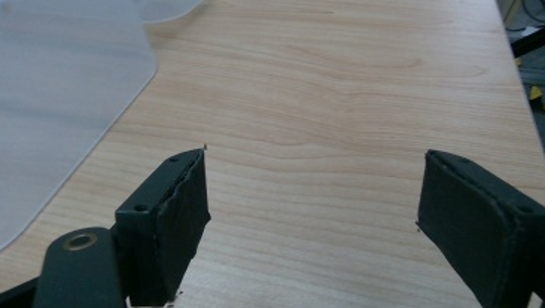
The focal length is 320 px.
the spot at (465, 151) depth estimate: 173 mm.
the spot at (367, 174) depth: 169 mm.
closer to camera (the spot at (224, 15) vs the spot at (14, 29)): The spot at (14, 29).
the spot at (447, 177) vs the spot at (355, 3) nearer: The spot at (447, 177).
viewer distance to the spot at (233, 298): 135 mm.
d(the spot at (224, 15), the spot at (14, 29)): 171 mm.
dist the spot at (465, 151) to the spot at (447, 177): 108 mm.
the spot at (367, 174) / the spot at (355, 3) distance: 190 mm.
